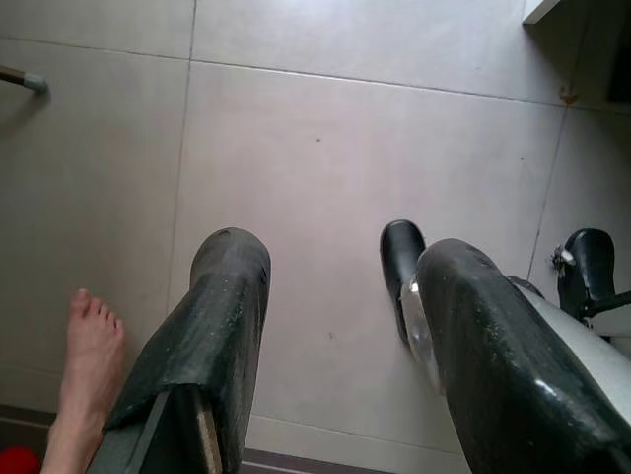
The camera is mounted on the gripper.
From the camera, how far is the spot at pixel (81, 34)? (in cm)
64.8 cm
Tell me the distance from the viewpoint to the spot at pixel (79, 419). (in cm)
56.5 cm
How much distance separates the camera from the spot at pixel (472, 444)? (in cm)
7.3 cm
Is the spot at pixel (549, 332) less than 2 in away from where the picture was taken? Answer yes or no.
no
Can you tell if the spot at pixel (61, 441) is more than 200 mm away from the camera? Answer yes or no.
yes
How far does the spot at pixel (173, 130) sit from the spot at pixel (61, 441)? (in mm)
481 mm
